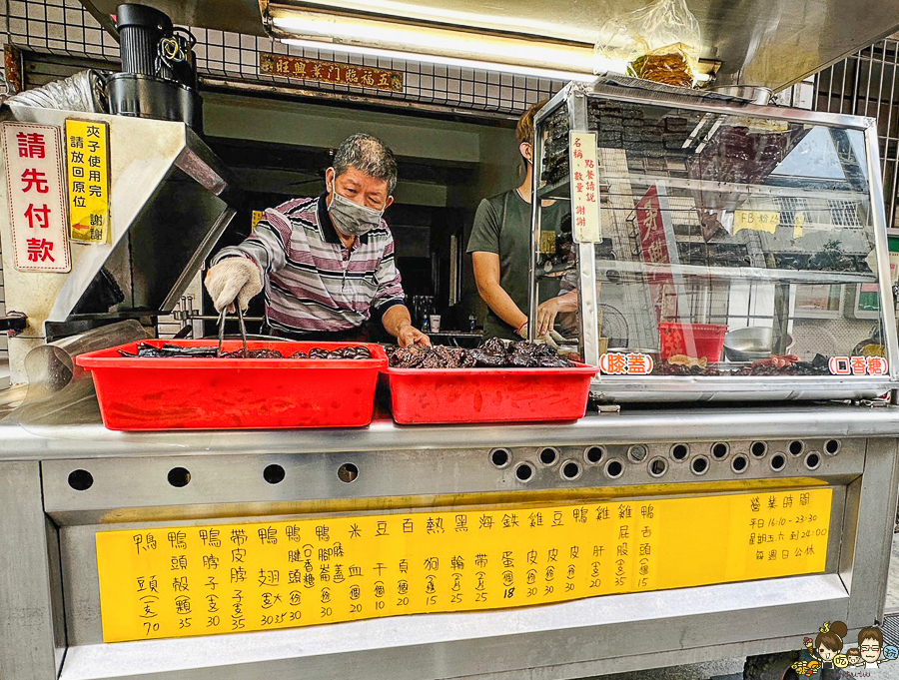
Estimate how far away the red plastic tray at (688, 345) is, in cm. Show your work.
Endpoints: (659, 339), (724, 343)
True span ≈ 19.7 cm
Apparent span = √((724 − 659)² + (343 − 339)²) = 65 px
Focal length ≈ 490 px
Depth = focal length × true span ÷ apparent span = 490 × 19.7 ÷ 65 = 148.5 cm
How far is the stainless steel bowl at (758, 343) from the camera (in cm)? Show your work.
Endpoints: (724, 348), (792, 337)
True span ≈ 22.3 cm
Apparent span = √((792 − 724)² + (348 − 337)²) = 69 px
Depth = focal length × true span ÷ apparent span = 490 × 22.3 ÷ 69 = 158.4 cm
